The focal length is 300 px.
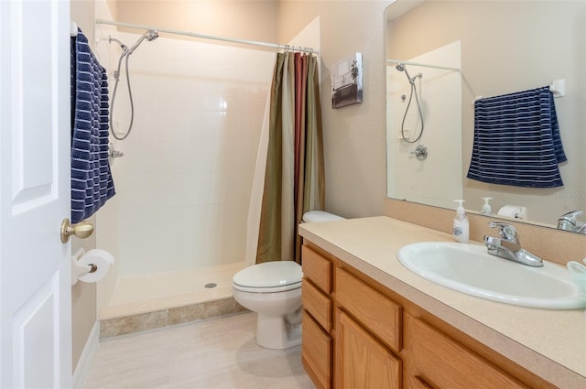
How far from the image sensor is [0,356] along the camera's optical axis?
0.48m

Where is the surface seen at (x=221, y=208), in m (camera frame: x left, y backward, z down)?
(0.70, -2.95, 0.13)

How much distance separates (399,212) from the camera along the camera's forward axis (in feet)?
5.16

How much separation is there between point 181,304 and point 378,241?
1.51 metres

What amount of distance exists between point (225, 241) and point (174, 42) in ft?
6.16

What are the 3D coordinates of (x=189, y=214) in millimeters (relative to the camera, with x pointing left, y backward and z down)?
(973, -2857, 190)

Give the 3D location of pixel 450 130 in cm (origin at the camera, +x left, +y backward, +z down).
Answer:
(-69, -132, -28)

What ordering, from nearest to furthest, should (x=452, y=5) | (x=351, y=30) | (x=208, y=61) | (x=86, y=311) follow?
(x=452, y=5)
(x=86, y=311)
(x=351, y=30)
(x=208, y=61)

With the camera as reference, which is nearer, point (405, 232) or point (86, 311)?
point (405, 232)

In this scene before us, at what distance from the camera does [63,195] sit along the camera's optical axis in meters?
0.77

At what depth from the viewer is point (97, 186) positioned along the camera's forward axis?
1305 millimetres

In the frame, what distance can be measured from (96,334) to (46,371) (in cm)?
139

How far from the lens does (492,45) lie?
113cm

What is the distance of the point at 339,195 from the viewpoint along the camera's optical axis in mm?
2098

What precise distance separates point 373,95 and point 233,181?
166cm

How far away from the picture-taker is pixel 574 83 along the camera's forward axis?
911 millimetres

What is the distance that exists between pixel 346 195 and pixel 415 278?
1.23m

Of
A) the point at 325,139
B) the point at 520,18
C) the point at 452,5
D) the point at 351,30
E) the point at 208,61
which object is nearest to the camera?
the point at 520,18

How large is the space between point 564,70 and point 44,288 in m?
1.52

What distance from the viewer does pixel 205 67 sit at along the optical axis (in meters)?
2.80

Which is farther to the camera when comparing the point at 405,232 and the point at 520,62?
the point at 405,232

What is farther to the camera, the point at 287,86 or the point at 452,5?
the point at 287,86

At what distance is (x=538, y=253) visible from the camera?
983 millimetres
